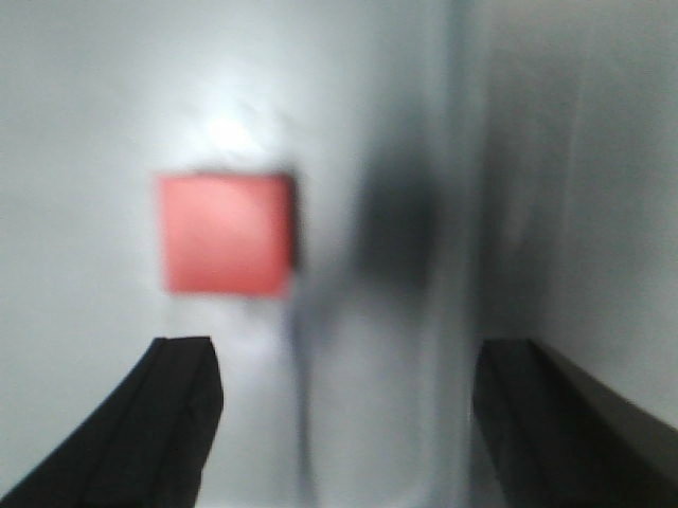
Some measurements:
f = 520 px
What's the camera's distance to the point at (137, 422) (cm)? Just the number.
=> 8.9
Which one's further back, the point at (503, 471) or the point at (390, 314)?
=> point at (390, 314)
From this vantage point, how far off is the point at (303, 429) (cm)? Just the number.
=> 20.7
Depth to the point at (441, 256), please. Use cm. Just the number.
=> 19.1
